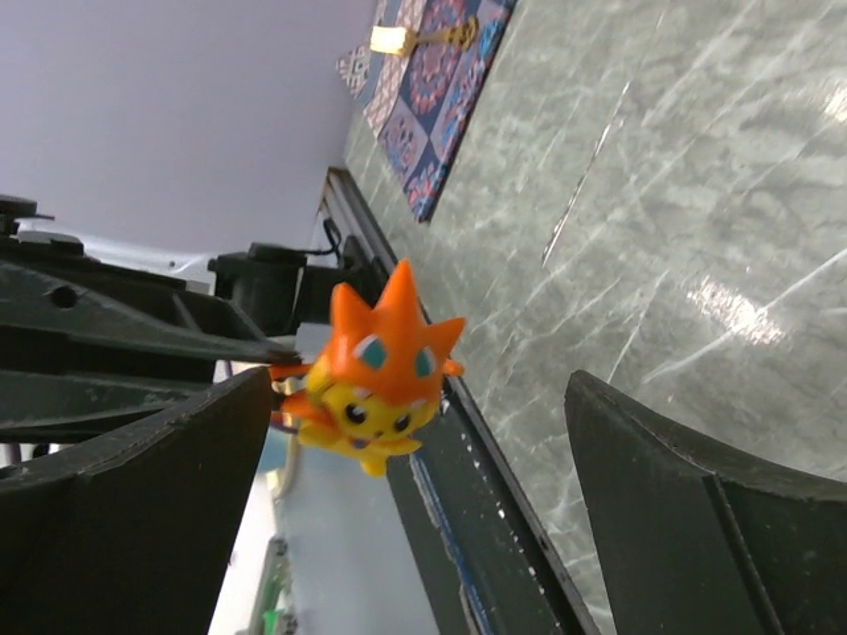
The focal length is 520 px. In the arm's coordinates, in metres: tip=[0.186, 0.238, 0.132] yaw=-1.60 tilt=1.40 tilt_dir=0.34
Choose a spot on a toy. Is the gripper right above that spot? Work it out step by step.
Toy: pixel (372, 390)
Going straight down, the gripper lands at: (414, 379)
Error right in the image ≈ 0.010 m (measured parallel to the ground, though from here the point appears left of the landing spot)
Error up in the image ≈ -0.006 m
Image right, in the arm's axes = (cos(yaw), sin(yaw)) = (cos(-1.60), sin(-1.60)) = (-0.029, -1.000)
Image up, in the arm's axes = (-sin(yaw), cos(yaw)) = (1.000, -0.029)
Move = error right × image right + error up × image up = 0.010 × (-0.029, -1.000) + (-0.006) × (1.000, -0.029) = (-0.006, -0.010) m
Goal = tip + move = (0.186, 0.238) + (-0.006, -0.010) = (0.180, 0.228) m
Distance to move = √((-0.006)² + (-0.010)²) = 0.012 m
Lined up (within 0.02 m)? 0.012 < 0.02, so yes
